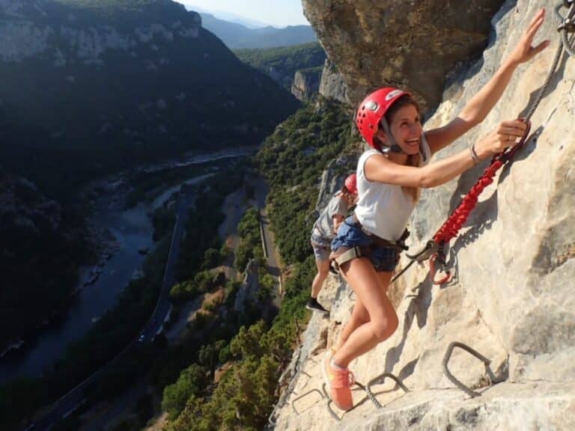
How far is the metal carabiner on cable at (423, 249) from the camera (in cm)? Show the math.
Endpoints: (407, 258), (437, 244)
True span ~ 28.8 cm
Apparent span = sqrt((437 - 407)**2 + (258 - 244)**2) = 33 px
Focal length ~ 460 px
Distance = focal length * true span / apparent span = 460 * 28.8 / 33 = 401.5 cm
